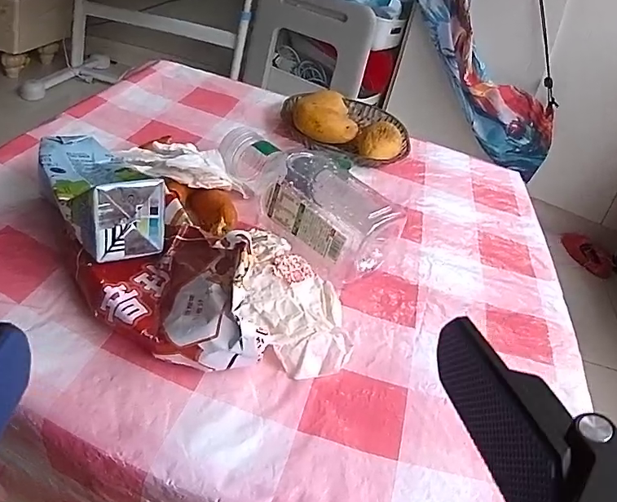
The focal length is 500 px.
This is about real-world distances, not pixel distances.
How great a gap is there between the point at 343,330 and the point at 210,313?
0.104m

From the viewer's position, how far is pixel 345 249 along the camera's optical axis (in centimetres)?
32.6

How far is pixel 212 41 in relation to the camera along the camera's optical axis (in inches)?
54.06

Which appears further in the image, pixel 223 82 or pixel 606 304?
pixel 606 304

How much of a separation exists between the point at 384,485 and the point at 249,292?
0.428 ft

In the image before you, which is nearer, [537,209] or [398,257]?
[398,257]

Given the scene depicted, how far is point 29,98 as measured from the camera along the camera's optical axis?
1303 millimetres

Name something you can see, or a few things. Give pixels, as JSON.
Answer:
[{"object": "clear plastic bottle", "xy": [319, 207]}]

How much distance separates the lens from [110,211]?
24.8cm

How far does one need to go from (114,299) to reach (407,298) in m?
0.202

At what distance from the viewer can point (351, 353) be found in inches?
11.80

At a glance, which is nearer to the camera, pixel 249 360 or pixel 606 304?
pixel 249 360

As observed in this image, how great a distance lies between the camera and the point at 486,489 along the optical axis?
0.237 meters

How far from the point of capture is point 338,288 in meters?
0.345

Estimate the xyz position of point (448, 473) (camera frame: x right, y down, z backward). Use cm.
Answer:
(7.7, 11.8, -24.2)

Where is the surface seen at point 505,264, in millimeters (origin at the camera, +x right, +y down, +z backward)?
(175, 16, -421)

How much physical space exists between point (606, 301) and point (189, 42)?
1.527m

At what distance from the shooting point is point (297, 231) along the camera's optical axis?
352 mm
